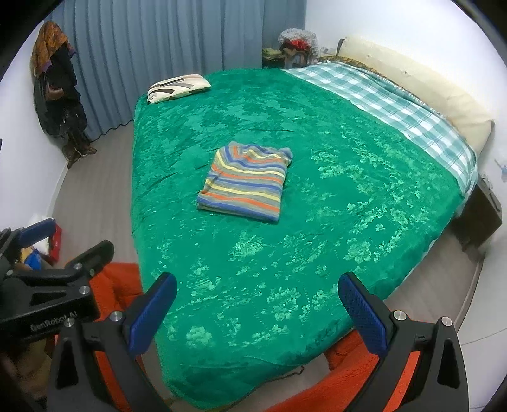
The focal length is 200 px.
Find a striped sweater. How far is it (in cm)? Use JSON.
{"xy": [245, 179], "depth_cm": 46.9}
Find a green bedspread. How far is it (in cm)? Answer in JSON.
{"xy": [367, 201], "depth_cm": 45.7}
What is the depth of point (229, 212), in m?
0.430
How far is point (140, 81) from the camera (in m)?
1.482
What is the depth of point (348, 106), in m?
0.921
